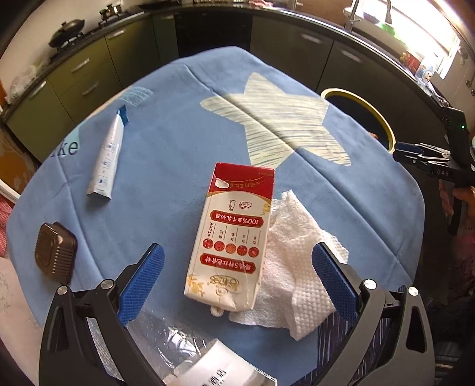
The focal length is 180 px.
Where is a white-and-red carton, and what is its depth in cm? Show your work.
Position in the image: (225, 270)
Edge pixels: (197, 230), (266, 242)
Span in pixels = sqrt((266 - 197)**2 + (242 - 230)**2) = 70 px
Real span ~ 5.1 cm
Depth = focal length * real span / span in pixels = 180 * 5.1 / 70 = 13.1 cm
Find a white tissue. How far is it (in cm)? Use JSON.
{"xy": [292, 299], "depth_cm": 12.5}
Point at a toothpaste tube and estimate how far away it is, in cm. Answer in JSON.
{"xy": [101, 184], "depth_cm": 16.5}
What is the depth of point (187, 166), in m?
0.199
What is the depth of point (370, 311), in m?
0.045
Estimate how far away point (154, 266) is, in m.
0.093
